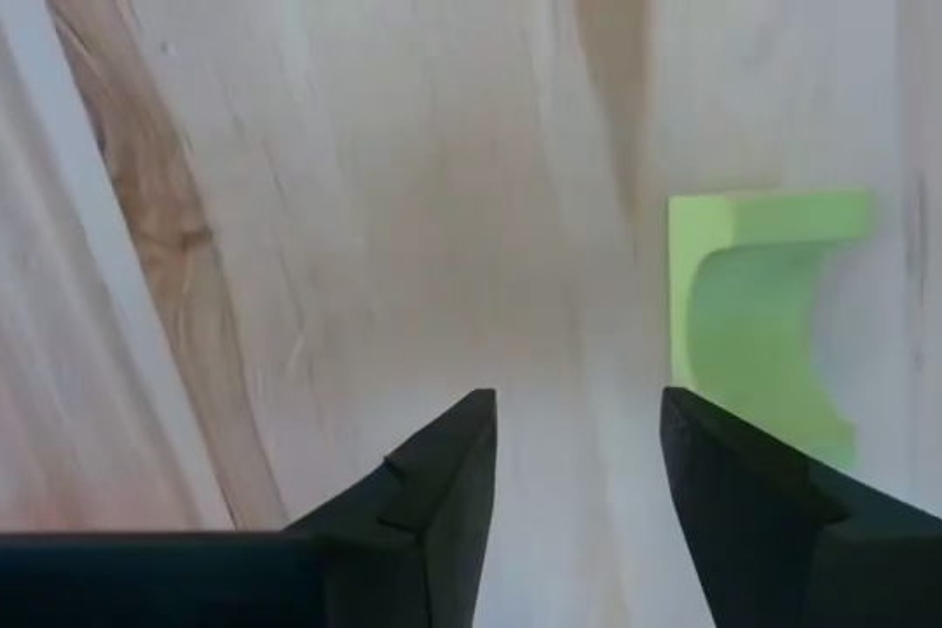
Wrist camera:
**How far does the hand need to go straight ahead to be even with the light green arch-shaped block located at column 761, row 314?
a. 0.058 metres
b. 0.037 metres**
b.

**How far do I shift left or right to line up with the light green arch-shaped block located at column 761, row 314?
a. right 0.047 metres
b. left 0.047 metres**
a.

